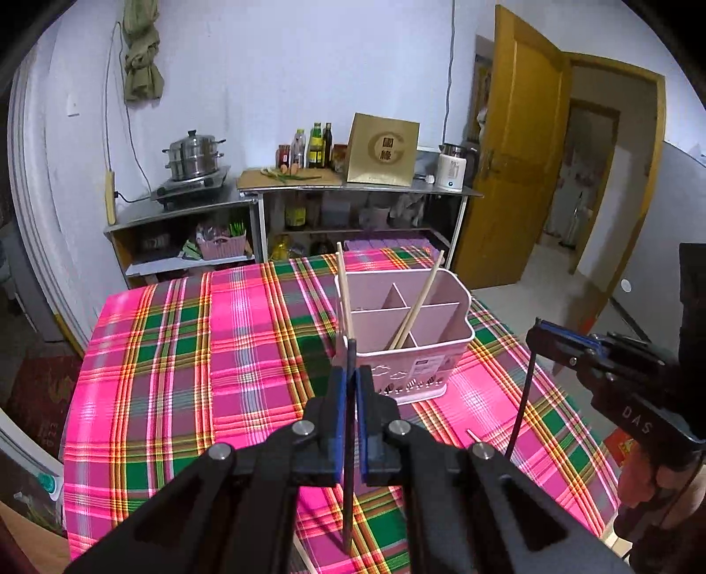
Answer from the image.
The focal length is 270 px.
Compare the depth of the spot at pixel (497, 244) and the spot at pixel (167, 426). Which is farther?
The spot at pixel (497, 244).

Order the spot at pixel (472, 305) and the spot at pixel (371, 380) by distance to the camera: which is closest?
The spot at pixel (371, 380).

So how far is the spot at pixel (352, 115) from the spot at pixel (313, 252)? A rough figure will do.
Approx. 0.8 m.

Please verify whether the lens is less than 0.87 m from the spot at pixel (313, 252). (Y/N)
N.

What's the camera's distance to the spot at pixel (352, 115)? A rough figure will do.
Approx. 1.2 m.

